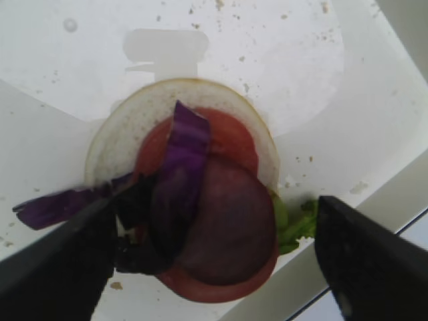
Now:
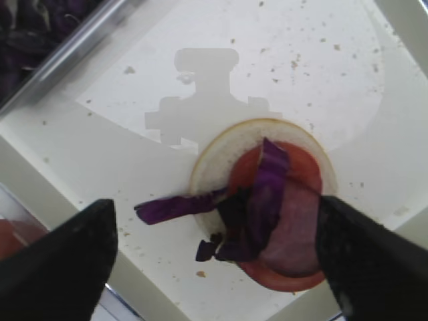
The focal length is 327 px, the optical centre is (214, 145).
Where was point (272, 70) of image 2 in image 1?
[190, 12]
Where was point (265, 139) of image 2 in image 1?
[177, 103]
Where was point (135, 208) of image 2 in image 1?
[14, 209]
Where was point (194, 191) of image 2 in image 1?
[90, 181]
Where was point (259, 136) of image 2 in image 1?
[173, 101]
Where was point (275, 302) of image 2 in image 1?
[213, 310]
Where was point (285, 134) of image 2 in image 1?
[208, 97]
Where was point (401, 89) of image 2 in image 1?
[356, 36]
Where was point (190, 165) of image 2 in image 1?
[87, 145]
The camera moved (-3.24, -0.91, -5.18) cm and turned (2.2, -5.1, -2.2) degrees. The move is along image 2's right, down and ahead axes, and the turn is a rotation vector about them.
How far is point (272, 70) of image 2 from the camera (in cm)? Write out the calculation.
Same point in image 1: (190, 12)
Lens distortion: small
Corrected for the turn = (190, 12) rotated by (-2.2, 5.1, 2.2) degrees = (224, 26)
Parallax in x = 224 - 272 = -48 px
Pixels from centre = 224 - 214 = 10 px
Depth = (focal length · move right - pixels from centre · move ahead) / parallax = (327 · (-3.24) - 10 · (-5.18)) / (-48) = (-1059.48 - (-51.8)) / (-48) = -1007.68 / (-48) = 21.0 cm
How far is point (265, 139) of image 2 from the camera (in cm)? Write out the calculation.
Same point in image 1: (177, 103)
Lens distortion: small
Corrected for the turn = (177, 103) rotated by (-2.2, 5.1, 2.2) degrees = (208, 115)
Parallax in x = 208 - 265 = -57 px
Pixels from centre = 208 - 214 = -6 px
Depth = (focal length · move right - pixels from centre · move ahead) / parallax = (327 · (-3.24) - (-6) · (-5.18)) / (-57) = (-1059.48 - 31.08) / (-57) = -1090.56 / (-57) = 19.1 cm
